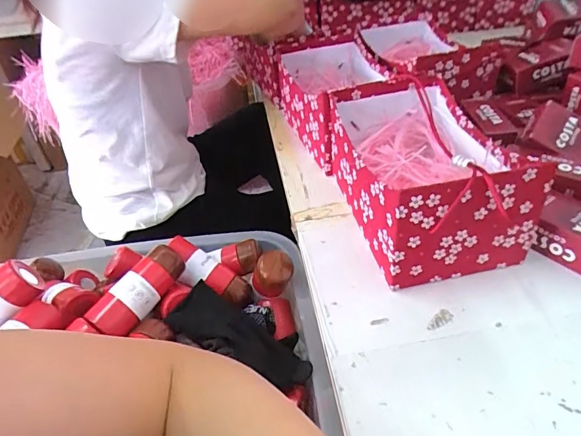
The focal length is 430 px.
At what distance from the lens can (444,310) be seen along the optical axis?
0.40m

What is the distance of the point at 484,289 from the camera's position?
1.343 ft

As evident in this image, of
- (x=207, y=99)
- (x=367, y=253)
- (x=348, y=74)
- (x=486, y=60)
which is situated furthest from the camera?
(x=207, y=99)

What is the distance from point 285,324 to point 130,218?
354 millimetres

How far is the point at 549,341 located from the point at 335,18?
0.84 m

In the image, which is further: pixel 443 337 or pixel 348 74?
pixel 348 74

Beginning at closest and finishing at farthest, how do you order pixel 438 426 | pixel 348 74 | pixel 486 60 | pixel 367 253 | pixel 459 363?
pixel 438 426 < pixel 459 363 < pixel 367 253 < pixel 486 60 < pixel 348 74

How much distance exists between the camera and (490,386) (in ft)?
1.09

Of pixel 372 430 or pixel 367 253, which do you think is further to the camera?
pixel 367 253

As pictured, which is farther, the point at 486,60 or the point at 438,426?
the point at 486,60

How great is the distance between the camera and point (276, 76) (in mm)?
740

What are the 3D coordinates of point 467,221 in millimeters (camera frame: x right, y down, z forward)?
(156, 3, 374)

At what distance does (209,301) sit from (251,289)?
82mm

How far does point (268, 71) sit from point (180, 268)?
38.3 cm

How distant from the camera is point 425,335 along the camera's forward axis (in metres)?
0.38

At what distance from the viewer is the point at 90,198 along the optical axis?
0.77 metres

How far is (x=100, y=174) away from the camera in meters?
0.73

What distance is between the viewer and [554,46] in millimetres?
637

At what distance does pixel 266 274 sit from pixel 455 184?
284 millimetres

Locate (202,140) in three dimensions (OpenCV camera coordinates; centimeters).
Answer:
(-21.5, -18.8, 103.9)

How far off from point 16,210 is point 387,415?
1.77 m

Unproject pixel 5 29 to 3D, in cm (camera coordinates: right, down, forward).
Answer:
(-105.1, -69.6, 156.9)

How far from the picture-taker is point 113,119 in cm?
67.3
